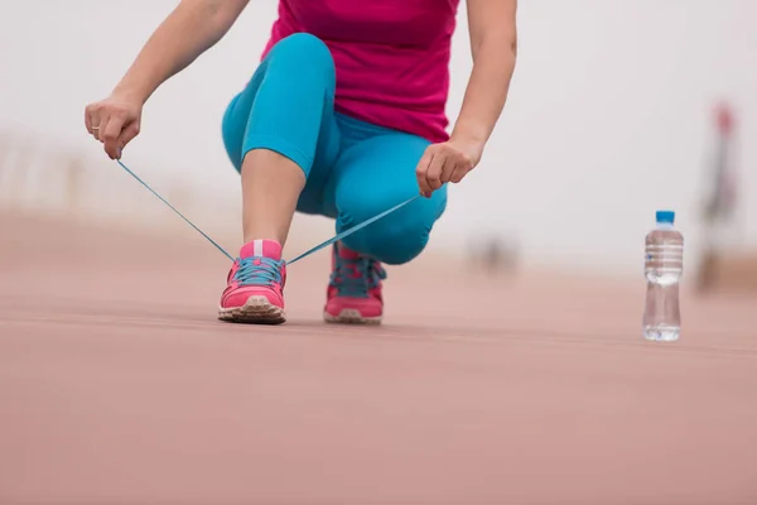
(1) How wide is the plastic water bottle, so I know how far to open the claw?
[A] 0.4 feet
[B] 0.1 feet
[C] 0.2 feet
[D] 0.3 feet
Solution: [C]
(2) Not the length, the width: how wide is the pink sneaker at (255, 285)?
[A] 0.4 feet
[B] 0.3 feet
Solution: [B]
(3) Estimate depth: the plastic water bottle.
[A] 11.2 feet
[B] 5.4 feet
Solution: [A]
(4) How much length does the plastic water bottle have?
[A] 0.8 feet
[B] 0.4 feet
Solution: [A]
